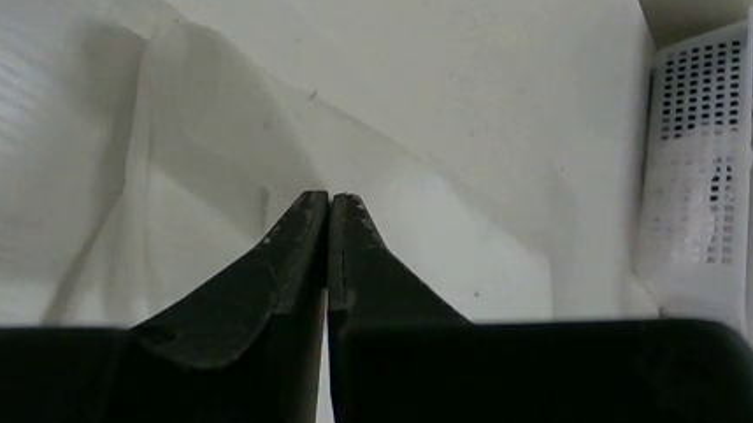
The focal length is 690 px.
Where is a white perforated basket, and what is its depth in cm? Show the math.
Pixel: (695, 264)
Edge pixels: (647, 175), (751, 176)
Apparent span = √((751 − 647)² + (176 − 175)²) = 104 px
Physical span ≈ 10.1 cm
Depth = focal length × physical span ÷ apparent span = 690 × 10.1 ÷ 104 = 67.0 cm
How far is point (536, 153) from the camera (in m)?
0.479
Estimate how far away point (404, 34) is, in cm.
33.3
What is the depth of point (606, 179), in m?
0.627
